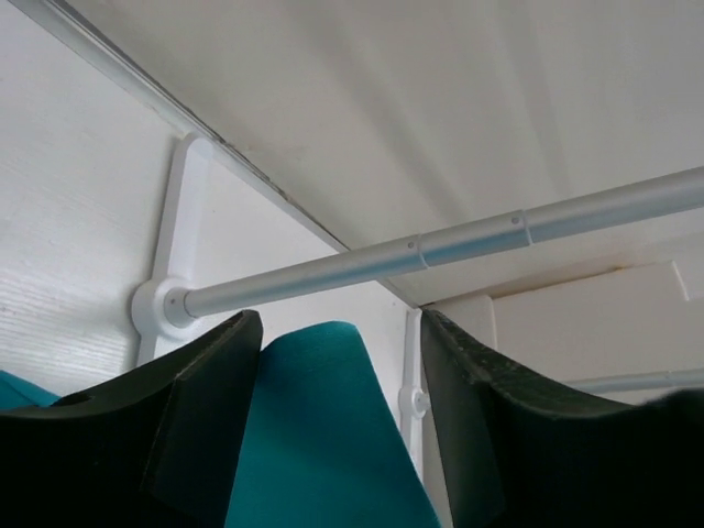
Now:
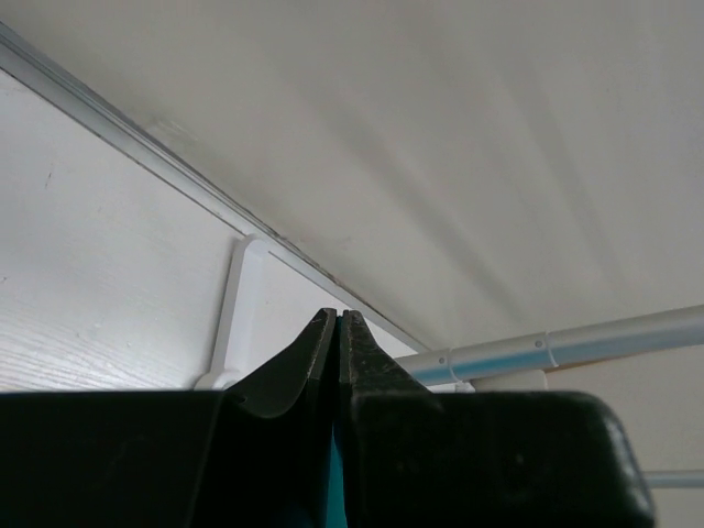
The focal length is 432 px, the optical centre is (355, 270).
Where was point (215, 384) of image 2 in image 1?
[157, 290]
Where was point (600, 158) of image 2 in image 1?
[567, 60]
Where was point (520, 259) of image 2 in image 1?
[477, 175]
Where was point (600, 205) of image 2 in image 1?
[561, 115]
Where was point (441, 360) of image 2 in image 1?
[410, 244]
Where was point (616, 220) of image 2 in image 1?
[574, 134]
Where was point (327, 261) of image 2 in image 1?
[277, 174]
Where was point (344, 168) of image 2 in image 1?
[299, 59]
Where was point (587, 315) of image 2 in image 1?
hidden
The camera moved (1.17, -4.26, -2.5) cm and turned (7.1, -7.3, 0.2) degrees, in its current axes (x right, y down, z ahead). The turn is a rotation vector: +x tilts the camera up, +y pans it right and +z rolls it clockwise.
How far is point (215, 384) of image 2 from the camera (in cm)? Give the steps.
Match in image 1: (157, 290)
Lens distortion: small
Without the rotation = (157, 290) rotated by (-7.1, 7.3, -0.2) degrees = (218, 343)
Shift in y = 343 - 384 = -41 px
Pixels from centre = 343 - 270 = 73 px
Depth = (focal length * move down - pixels from centre * move ahead) / shift = (432 * (-4.26) - 73 * (-2.5)) / (-41) = (-1840.32 - (-182.5)) / (-41) = -1657.82 / (-41) = 40.4 cm
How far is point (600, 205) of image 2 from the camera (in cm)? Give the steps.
Match in image 1: (561, 115)
Lens distortion: small
Without the rotation = (561, 115) rotated by (-7.1, 7.3, -0.2) degrees = (623, 164)
Shift in y = 164 - 205 = -41 px
Pixels from centre = 164 - 270 = -106 px
Depth = (focal length * move down - pixels from centre * move ahead) / shift = (432 * (-4.26) - (-106) * (-2.5)) / (-41) = (-1840.32 - 265) / (-41) = -2105.32 / (-41) = 51.3 cm
